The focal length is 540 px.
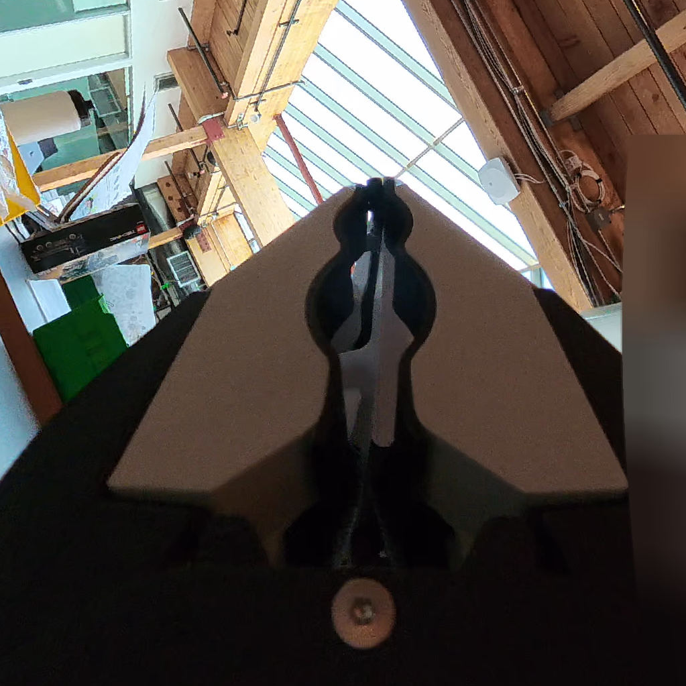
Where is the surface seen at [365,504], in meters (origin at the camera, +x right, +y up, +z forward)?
(0.008, -0.041, 0.157)

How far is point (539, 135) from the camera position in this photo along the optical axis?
105.92 inches

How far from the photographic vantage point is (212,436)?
7.6cm

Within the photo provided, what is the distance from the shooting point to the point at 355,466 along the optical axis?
15.8 centimetres

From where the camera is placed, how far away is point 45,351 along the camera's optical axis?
2.667 feet

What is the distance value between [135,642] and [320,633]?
0.054ft

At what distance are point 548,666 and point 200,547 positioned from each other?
37 millimetres

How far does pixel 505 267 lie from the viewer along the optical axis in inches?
3.85

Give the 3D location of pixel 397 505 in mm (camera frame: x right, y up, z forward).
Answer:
(16, -41, 157)

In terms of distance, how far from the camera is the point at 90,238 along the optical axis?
127.9 centimetres

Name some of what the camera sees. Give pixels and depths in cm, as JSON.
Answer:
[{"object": "green bin", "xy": [81, 342], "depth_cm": 82.4}]

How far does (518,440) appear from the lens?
0.072 metres

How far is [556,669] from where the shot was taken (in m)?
0.052
